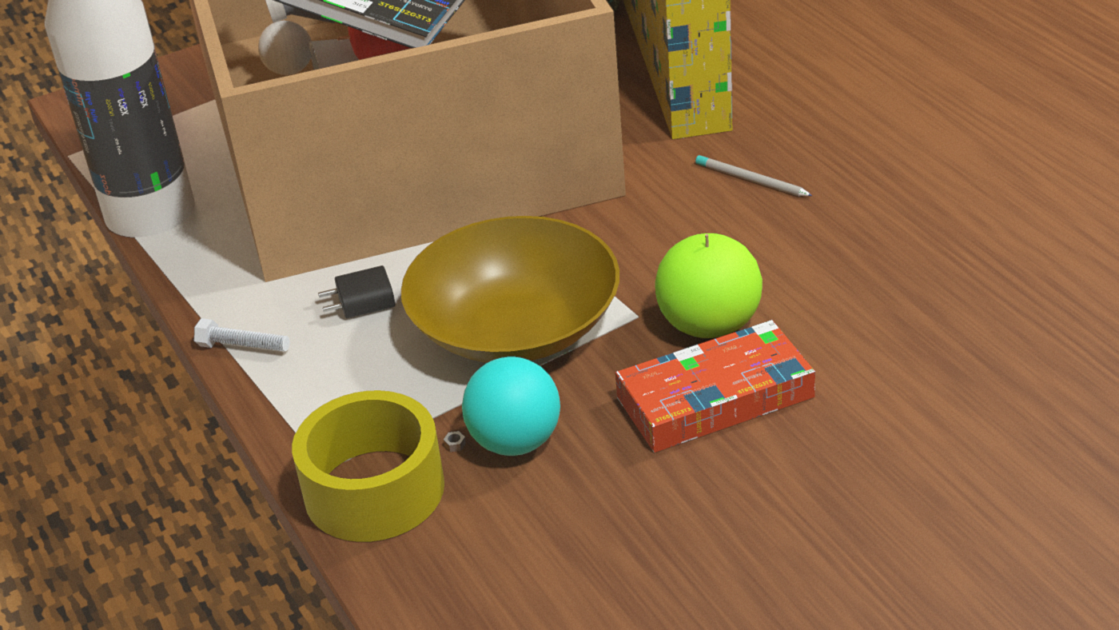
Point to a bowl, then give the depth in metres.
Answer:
(511,287), 1.298 metres

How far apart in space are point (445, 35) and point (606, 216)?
1.109 feet

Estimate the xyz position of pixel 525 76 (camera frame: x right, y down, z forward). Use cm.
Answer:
(-2.6, -18.2, 129.3)

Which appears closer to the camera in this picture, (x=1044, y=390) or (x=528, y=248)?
(x=1044, y=390)

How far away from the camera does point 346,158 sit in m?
1.290

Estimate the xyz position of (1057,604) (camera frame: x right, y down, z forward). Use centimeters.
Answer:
(30.1, 17.4, 102.2)

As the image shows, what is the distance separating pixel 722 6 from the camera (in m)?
1.375

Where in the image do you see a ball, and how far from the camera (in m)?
(284, 47), 1.477 m

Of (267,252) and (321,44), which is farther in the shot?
(321,44)

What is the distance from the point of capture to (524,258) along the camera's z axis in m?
1.304

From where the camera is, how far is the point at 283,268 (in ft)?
4.372

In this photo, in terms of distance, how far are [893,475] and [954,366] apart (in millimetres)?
120

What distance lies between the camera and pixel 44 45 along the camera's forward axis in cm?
319.3

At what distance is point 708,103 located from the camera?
143.1 centimetres

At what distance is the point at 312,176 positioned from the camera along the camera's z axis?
129.1cm

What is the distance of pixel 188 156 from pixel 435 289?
337 mm

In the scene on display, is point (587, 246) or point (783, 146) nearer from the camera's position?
point (587, 246)

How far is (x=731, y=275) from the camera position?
3.925 feet

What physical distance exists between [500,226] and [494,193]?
0.055 metres
